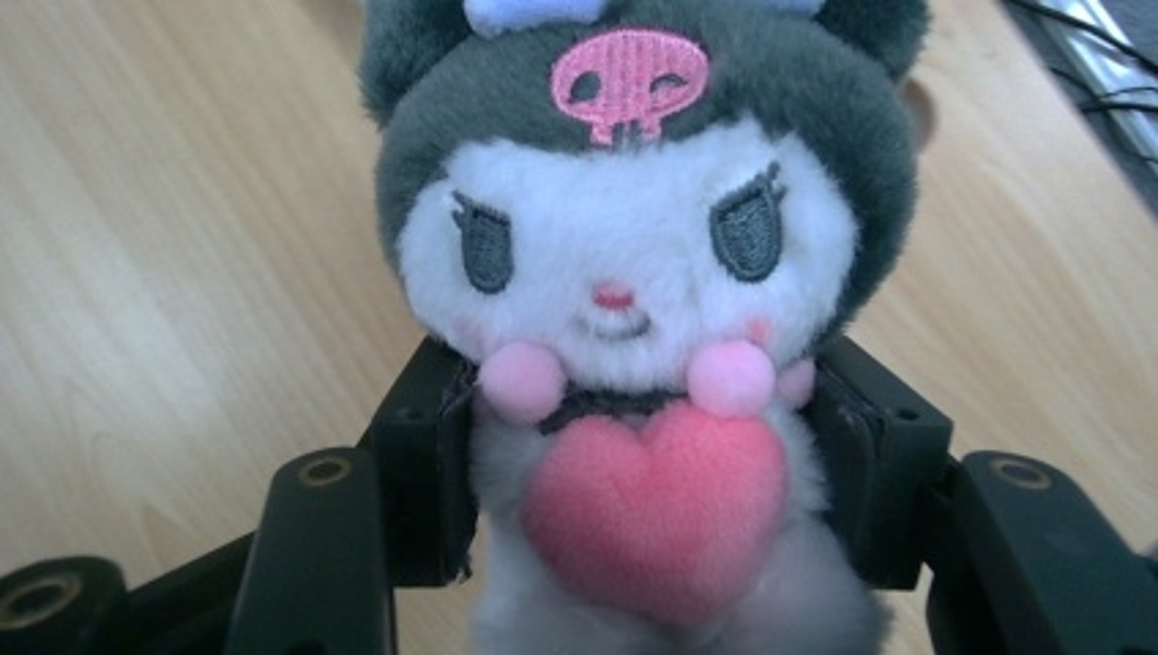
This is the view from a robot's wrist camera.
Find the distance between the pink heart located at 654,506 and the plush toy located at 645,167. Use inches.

1.5 in

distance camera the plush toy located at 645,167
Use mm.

68 mm

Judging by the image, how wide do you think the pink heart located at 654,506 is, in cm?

2.8 cm

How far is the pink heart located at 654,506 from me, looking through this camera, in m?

0.067 m

